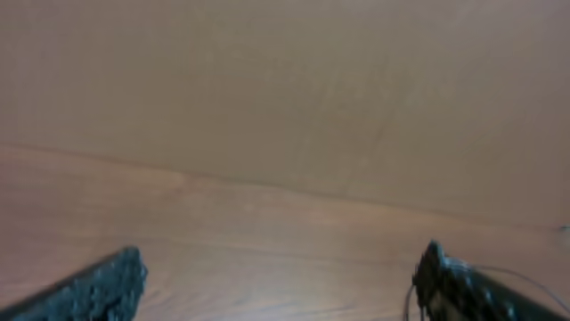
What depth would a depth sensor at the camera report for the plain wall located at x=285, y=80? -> roughly 505mm
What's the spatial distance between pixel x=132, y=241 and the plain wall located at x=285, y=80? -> roughly 388mm
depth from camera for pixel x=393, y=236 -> roughly 670mm
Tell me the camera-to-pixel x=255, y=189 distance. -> roughly 666mm
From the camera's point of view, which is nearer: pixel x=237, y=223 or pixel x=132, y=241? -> pixel x=132, y=241
